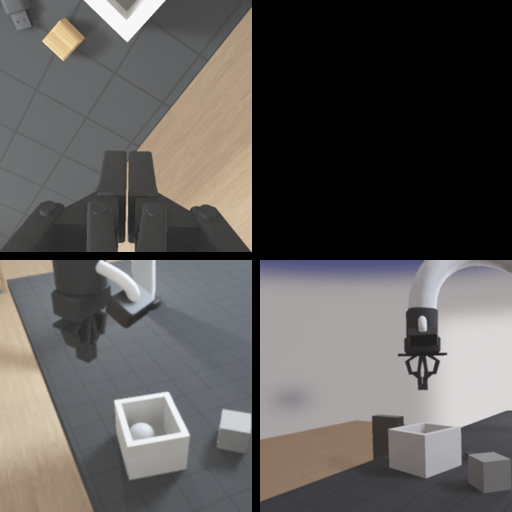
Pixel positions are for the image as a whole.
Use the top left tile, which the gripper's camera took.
How far away from the viewer does the cube @ (x=63, y=39) sit? Round it.

18 cm

Relative to the camera, is point (x=240, y=131) farther off than point (x=89, y=147)? (yes/no)

yes

Which is farther out, point (x=18, y=95) or point (x=163, y=182)?

point (x=163, y=182)

Which one is farther, camera-wise: point (x=216, y=124) or point (x=44, y=177)?

point (x=216, y=124)

What's the depth to point (x=216, y=143)? Round it.

127 cm

